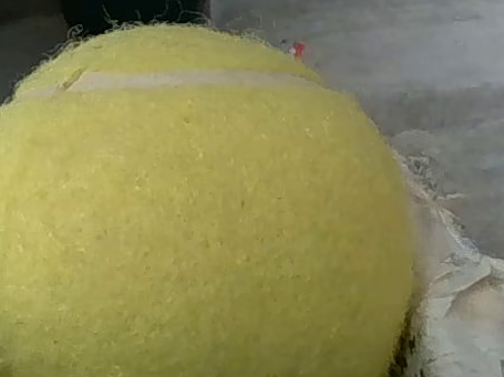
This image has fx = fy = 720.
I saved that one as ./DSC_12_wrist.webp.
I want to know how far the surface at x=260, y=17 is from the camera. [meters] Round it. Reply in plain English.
The camera sees the surface at x=260, y=17 at a depth of 1.2 m.

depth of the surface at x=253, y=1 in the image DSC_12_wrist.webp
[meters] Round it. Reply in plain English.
The surface at x=253, y=1 in the image DSC_12_wrist.webp sits 1.3 m from the camera.

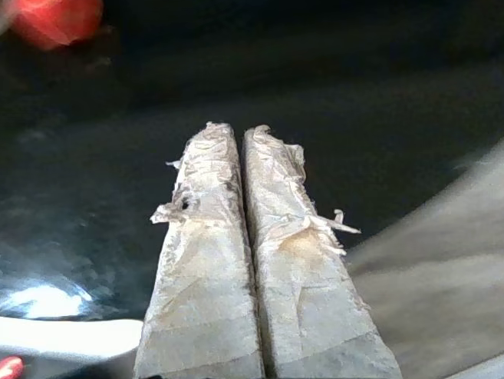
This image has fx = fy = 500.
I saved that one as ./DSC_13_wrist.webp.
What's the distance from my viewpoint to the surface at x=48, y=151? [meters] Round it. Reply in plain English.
Measured from the camera, the surface at x=48, y=151 is 0.4 m away.

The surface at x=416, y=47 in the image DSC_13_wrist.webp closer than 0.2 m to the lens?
no

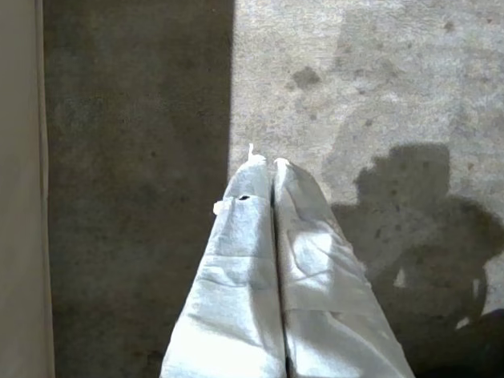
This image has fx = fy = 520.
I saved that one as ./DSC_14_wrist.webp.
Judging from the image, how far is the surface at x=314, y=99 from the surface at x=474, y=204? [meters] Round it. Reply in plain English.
Taking depth into account, the surface at x=314, y=99 and the surface at x=474, y=204 are 0.2 m apart.

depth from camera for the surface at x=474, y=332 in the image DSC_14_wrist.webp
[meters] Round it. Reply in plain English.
The surface at x=474, y=332 in the image DSC_14_wrist.webp is at a depth of 0.6 m.

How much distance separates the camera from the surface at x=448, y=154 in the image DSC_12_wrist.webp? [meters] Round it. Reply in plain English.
The depth of the surface at x=448, y=154 in the image DSC_12_wrist.webp is 1.0 m.

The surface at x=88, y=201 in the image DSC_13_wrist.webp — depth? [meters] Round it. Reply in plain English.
The surface at x=88, y=201 in the image DSC_13_wrist.webp lies at roughly 0.4 m from the camera.

